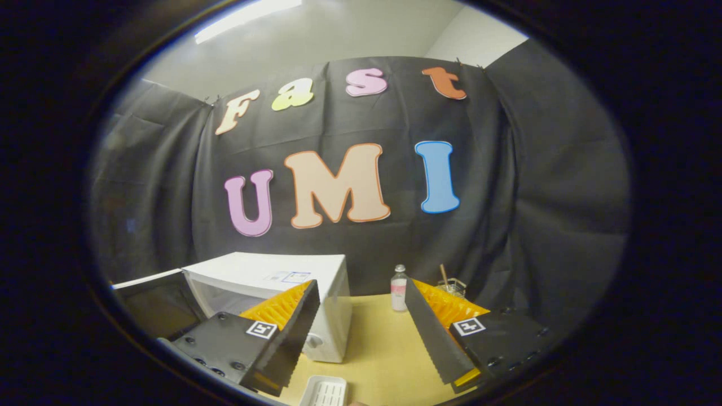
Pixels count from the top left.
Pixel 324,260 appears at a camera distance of 44.9 centimetres.
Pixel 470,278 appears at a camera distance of 63.4 centimetres.
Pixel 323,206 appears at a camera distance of 61.6 centimetres.
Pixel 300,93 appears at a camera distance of 65.2 centimetres.
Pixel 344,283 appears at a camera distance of 43.3 centimetres.
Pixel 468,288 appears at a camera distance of 63.5 centimetres.
